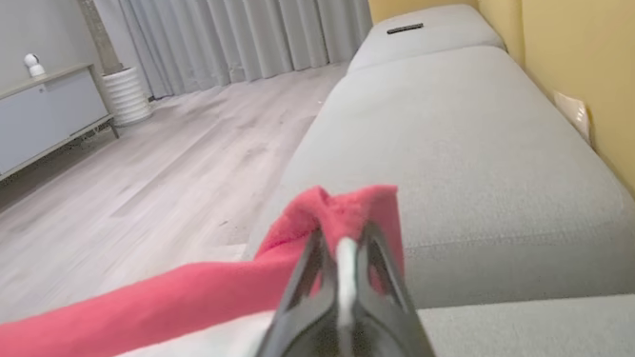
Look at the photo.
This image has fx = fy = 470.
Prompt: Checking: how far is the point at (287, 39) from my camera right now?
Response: ~374.8 centimeters

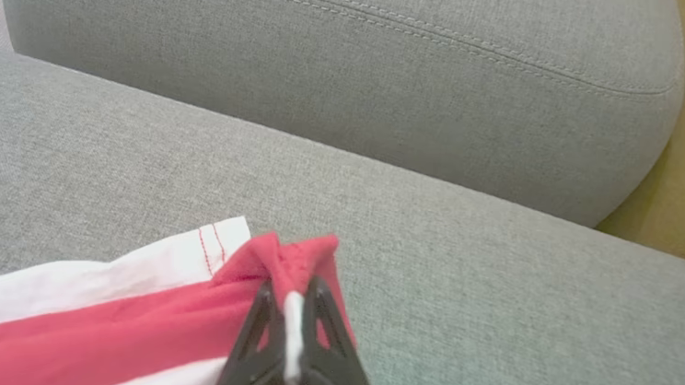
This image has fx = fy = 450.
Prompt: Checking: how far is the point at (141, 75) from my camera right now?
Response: ~35.4 centimeters

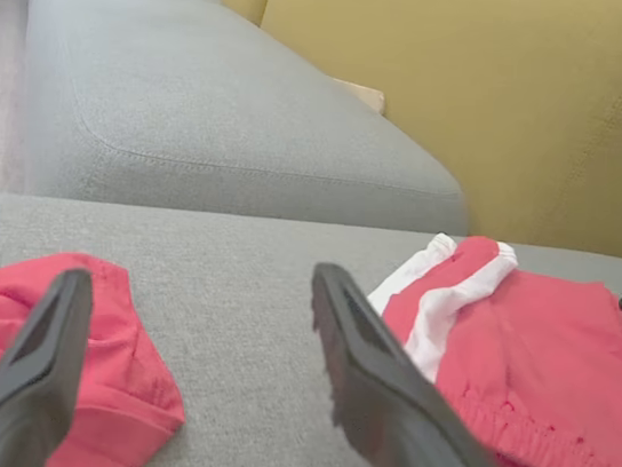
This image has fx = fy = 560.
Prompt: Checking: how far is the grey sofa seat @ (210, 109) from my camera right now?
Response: ~67.2 centimeters

